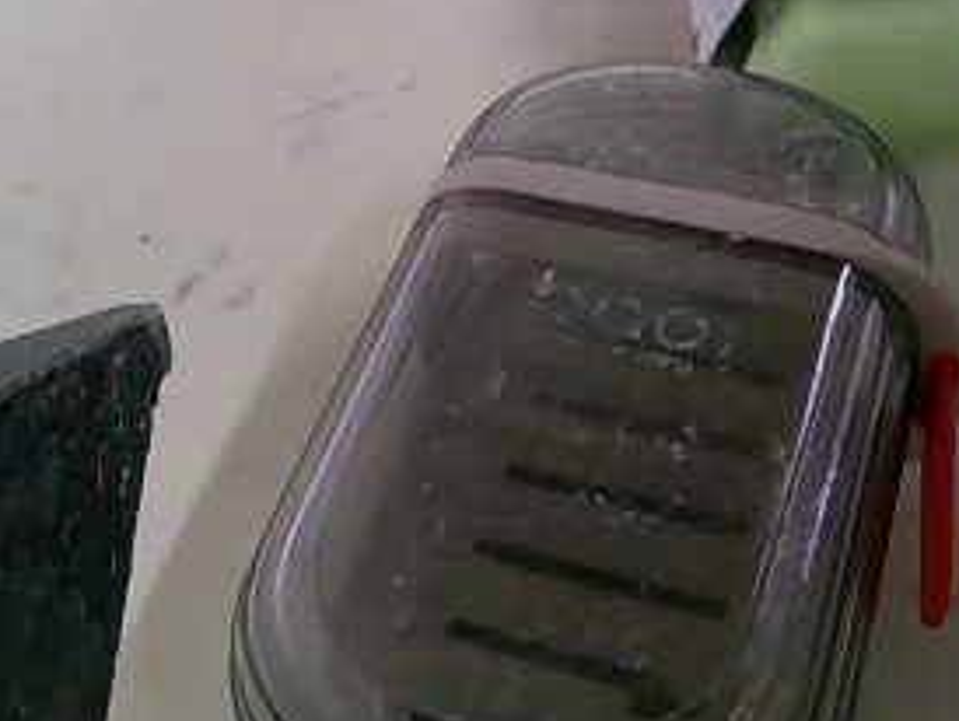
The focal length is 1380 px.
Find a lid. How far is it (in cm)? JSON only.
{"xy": [558, 603], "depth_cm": 13.6}
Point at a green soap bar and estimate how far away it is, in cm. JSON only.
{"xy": [932, 47], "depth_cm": 20.6}
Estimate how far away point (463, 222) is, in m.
0.173
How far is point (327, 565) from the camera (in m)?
0.142
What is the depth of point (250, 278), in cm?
22.0
